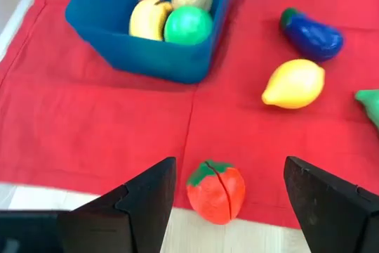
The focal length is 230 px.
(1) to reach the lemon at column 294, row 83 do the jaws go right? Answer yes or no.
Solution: Yes
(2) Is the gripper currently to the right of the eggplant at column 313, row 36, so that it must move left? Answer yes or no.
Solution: No
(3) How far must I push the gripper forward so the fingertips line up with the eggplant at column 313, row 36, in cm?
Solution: 14.5
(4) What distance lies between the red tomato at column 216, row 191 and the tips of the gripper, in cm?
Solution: 4.5
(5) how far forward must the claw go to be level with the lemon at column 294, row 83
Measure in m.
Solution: 0.097
